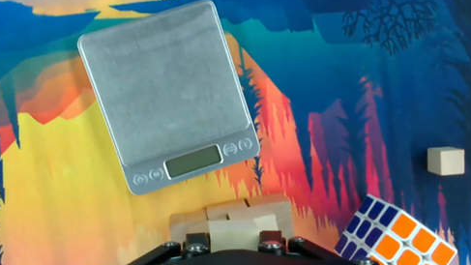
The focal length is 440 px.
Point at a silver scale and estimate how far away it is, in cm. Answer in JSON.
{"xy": [161, 67], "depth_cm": 32.7}
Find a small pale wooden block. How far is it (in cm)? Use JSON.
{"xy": [219, 210], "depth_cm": 33.5}
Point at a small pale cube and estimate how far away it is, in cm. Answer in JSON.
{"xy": [444, 157], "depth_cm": 34.9}
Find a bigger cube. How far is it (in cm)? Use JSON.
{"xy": [384, 236], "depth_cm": 31.1}
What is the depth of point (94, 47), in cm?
32.2
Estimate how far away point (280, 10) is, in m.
0.35
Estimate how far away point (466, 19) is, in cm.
36.3
